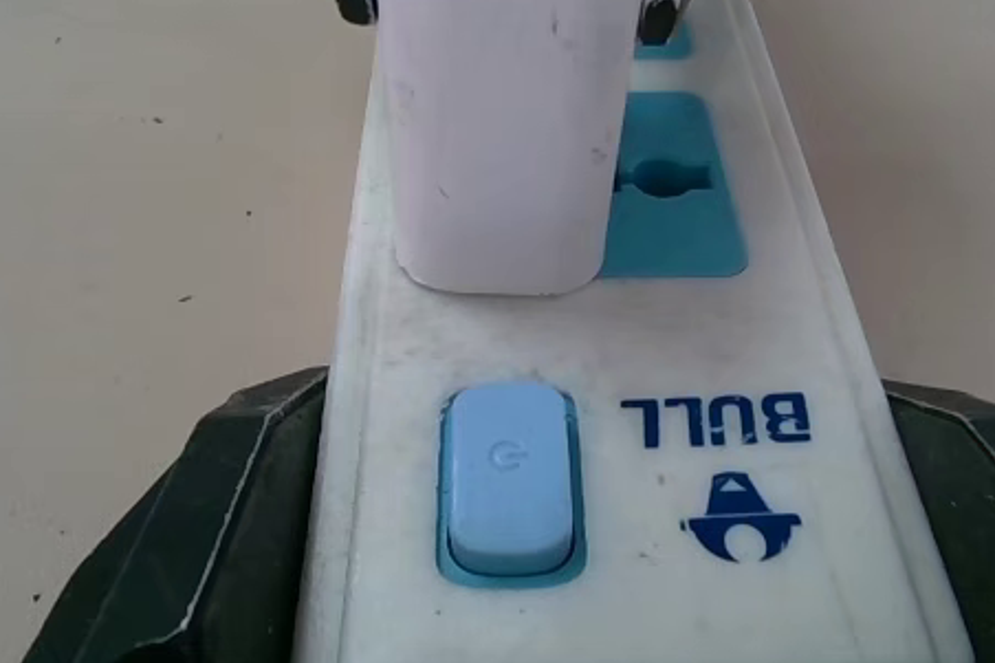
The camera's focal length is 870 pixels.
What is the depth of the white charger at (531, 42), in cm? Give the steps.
Real span ≈ 2.3 cm
Opposite edges: (379, 42), (635, 42)
Span in the image = 635 − 379 = 256 px
Distance = focal length × real span ÷ span in the image = 870 × 2.3 ÷ 256 = 7.8 cm
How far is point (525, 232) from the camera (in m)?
0.089
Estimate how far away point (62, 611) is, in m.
0.060
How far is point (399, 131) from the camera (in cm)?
8.4
